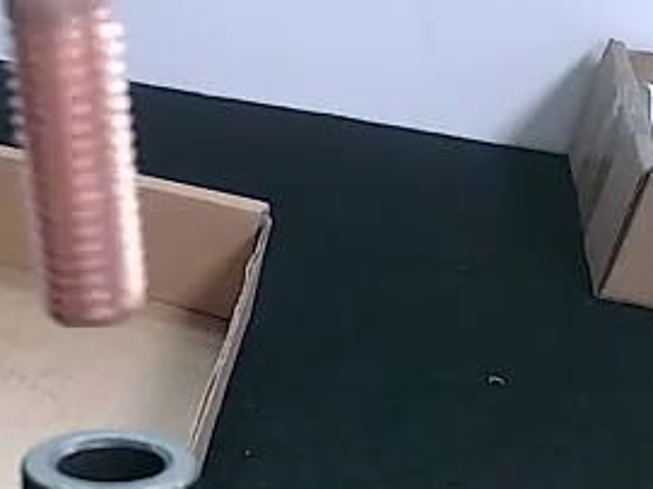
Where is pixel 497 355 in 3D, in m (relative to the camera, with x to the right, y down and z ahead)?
(0.056, 0.037, 0.374)

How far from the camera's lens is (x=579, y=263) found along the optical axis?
0.429 metres

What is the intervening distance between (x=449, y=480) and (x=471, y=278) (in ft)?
0.355

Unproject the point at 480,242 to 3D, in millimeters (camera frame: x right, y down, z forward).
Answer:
(57, 0, 433)

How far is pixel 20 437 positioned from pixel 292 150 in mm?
211

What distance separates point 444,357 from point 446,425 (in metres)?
0.034

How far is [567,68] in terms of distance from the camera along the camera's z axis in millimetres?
488

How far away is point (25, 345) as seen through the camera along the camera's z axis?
0.336 meters

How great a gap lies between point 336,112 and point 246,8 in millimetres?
61

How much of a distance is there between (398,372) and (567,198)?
14.7 centimetres

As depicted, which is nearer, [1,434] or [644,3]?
[1,434]

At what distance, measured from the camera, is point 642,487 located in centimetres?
32.9

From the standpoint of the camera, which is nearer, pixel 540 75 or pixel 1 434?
pixel 1 434

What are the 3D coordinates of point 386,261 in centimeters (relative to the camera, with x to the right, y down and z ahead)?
(2.2, 0.6, 41.3)

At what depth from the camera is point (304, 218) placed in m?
0.432

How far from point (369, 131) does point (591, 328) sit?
0.493 feet

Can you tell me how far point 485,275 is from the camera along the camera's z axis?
0.414m

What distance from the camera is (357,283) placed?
0.399 metres

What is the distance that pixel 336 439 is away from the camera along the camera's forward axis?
0.326 metres

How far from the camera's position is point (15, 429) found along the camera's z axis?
0.304 m
